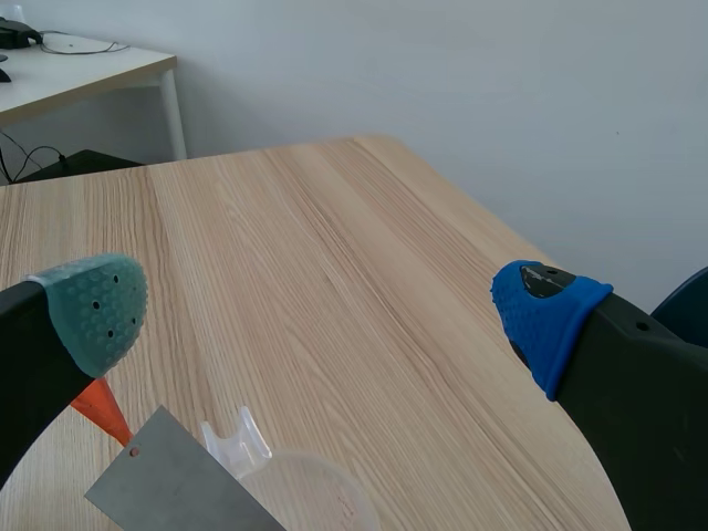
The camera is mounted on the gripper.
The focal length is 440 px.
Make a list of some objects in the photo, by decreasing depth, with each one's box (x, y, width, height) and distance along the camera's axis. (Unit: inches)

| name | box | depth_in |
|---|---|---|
| black electronic device | [12, 149, 131, 35] | 43.5 |
| white desk | [0, 34, 187, 125] | 32.4 |
| clear plastic container | [201, 407, 180, 124] | 11.4 |

